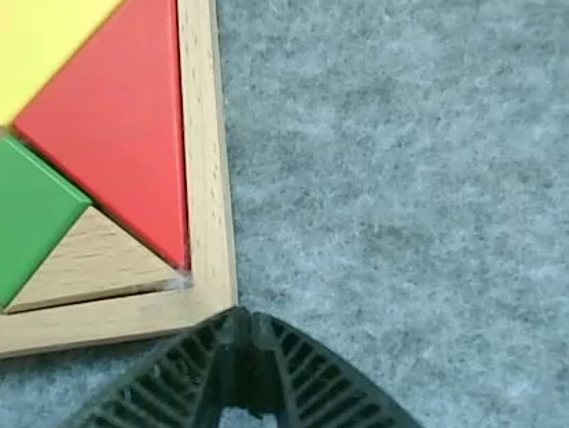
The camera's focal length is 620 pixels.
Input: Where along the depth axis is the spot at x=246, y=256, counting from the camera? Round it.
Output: 0.15 meters
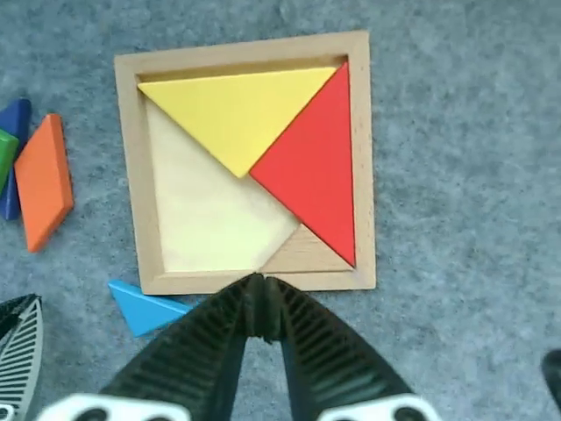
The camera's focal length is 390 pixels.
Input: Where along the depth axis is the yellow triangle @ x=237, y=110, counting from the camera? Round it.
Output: 0.18 meters
